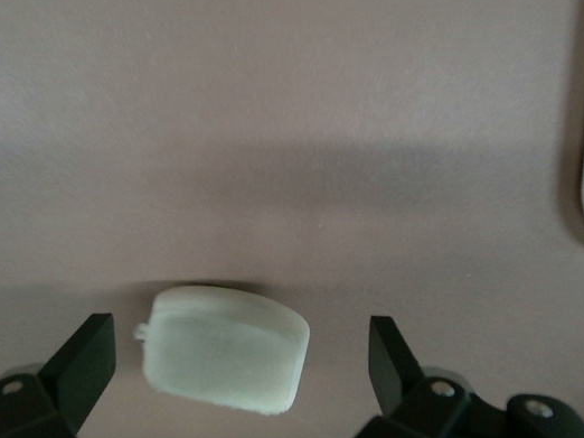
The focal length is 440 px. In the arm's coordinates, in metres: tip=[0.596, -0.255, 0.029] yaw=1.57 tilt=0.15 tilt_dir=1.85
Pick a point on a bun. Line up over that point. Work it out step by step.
Bun: at (228, 350)
Spot straight below the gripper: (238, 324)
Gap right in the image ≈ -0.004 m
Gap up in the image ≈ -0.010 m
Image right, in the arm's axes = (cos(yaw), sin(yaw)) = (cos(1.57), sin(1.57)) = (0.001, 1.000)
Image up, in the arm's axes = (-sin(yaw), cos(yaw)) = (-1.000, 0.001)
Move = gap right × image right + gap up × image up = -0.004 × (0.001, 1.000) + (-0.010) × (-1.000, 0.001) = (0.010, -0.004) m
Goal = tip + move = (0.596, -0.255) + (0.010, -0.004) = (0.606, -0.259) m
Length of the move = √(0.010² + (-0.004)²) = 0.011 m
Lined up before moving (within 0.02 m)? 0.011 < 0.02, so yes
